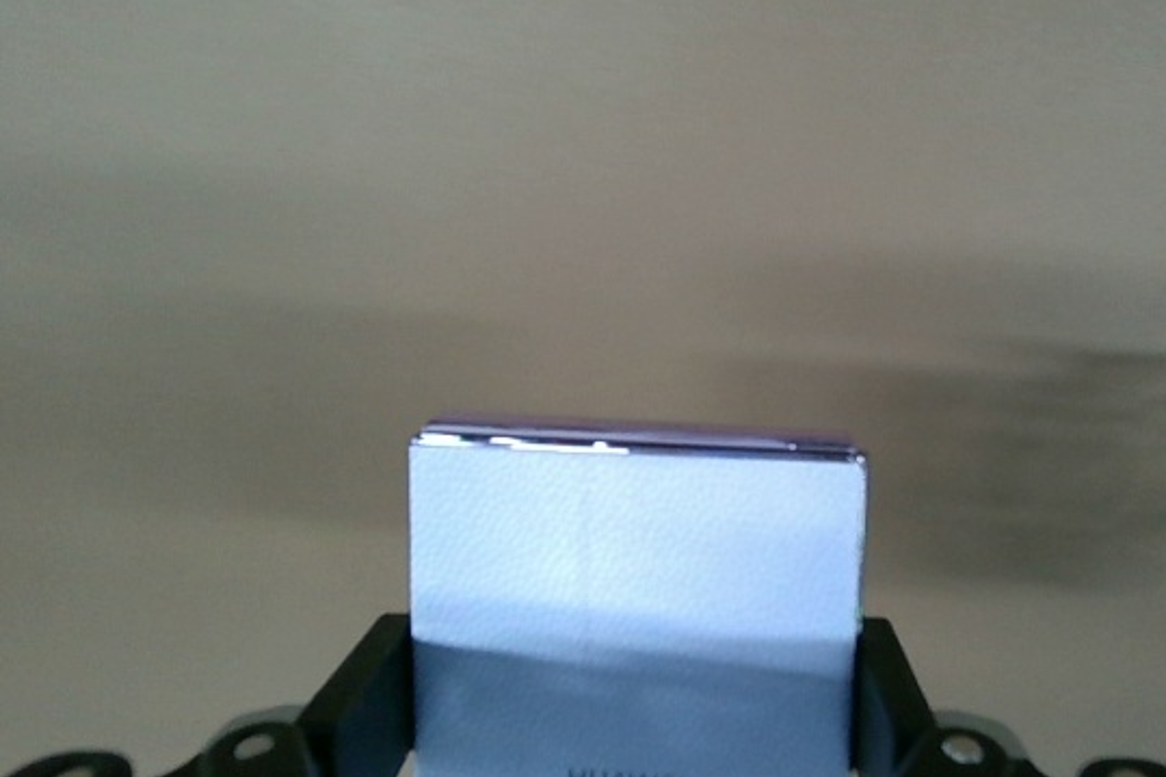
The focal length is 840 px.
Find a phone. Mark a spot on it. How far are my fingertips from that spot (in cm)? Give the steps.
Where the fingertips would meet: pixel (642, 648), depth ≈ 16.4 cm
Phone: pixel (637, 594), depth ≈ 13.2 cm
Forward = object depth - fingertip depth = 13.2 - 16.4 = -3.2 cm
Right of the fingertips ≈ 0.1 cm
Down from the fingertips ≈ -2.0 cm
Distance = sqrt(forward^2 + right^2 + down^2) = sqrt((-3.2)^2 + 0.1^2 + (-2.0)^2) = 3.8 cm
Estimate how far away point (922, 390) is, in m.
0.333
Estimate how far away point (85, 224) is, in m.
0.328
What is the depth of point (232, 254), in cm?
32.9
